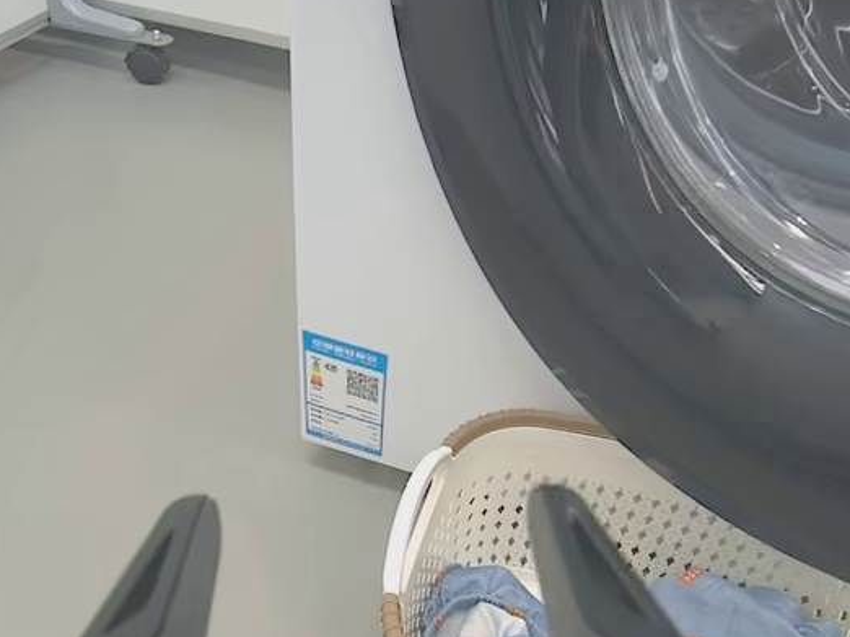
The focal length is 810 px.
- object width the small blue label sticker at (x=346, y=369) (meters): 0.06
